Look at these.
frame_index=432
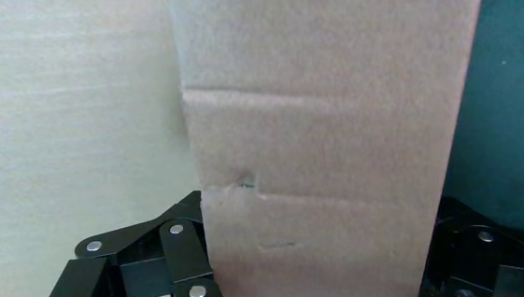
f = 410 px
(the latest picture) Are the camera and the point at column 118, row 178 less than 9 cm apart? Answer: no
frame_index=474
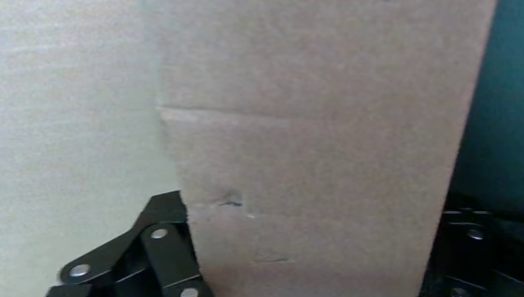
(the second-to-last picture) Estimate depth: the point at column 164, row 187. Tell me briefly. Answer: About 23.4 cm from the camera.
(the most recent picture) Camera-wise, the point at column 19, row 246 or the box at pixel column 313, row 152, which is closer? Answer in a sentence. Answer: The box at pixel column 313, row 152 is closest.
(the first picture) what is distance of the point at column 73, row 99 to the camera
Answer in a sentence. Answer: I'd say 20.8 cm.
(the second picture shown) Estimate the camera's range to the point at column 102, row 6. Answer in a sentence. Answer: I'd say 17.8 cm.
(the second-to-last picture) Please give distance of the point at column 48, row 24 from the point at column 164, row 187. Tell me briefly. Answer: ~9.8 cm
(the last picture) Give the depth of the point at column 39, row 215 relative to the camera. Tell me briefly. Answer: Close to 21.2 cm.
